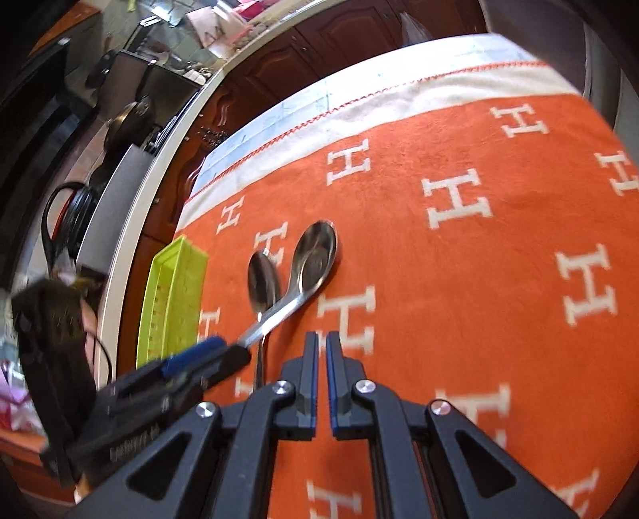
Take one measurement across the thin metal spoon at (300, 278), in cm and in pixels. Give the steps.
Real size ≈ 9.5 cm
Endpoints: (267, 333), (333, 226)
Size in pixels = √((333 − 267)² + (333 − 226)²) = 126 px
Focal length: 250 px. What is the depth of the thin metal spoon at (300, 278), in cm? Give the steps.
Depth = focal length × real size / size in pixels = 250 × 9.5 / 126 = 18.8 cm
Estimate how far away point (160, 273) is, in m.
0.33
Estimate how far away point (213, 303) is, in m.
0.27
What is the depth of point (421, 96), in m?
0.19
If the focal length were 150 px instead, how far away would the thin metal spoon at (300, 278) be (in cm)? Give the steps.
Depth = focal length × real size / size in pixels = 150 × 9.5 / 126 = 11.3 cm
